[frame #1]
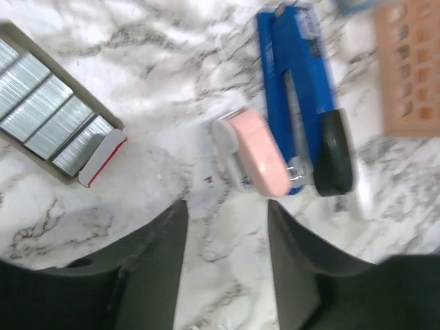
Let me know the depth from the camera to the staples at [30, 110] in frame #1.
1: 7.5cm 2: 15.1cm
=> 2
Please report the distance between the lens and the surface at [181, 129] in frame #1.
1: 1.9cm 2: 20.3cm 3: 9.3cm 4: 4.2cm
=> 2
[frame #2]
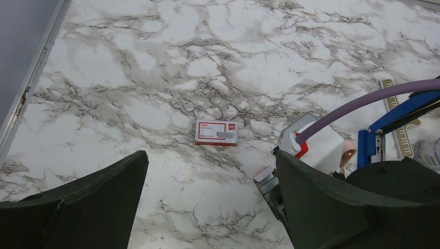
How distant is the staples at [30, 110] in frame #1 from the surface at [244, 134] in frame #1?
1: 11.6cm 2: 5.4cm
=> 1
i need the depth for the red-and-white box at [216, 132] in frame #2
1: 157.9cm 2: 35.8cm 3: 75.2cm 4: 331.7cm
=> 2
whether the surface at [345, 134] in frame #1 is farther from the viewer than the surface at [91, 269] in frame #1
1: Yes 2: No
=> 1
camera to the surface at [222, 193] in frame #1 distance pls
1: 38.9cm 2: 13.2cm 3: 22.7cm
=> 3
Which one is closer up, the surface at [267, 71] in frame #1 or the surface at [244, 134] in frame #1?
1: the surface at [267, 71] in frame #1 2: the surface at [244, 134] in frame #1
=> 2
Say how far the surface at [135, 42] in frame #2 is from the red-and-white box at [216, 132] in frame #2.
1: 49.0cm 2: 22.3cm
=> 2
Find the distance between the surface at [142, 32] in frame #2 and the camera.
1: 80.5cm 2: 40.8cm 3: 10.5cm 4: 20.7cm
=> 2
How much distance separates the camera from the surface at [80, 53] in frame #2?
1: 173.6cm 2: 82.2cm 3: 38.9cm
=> 3
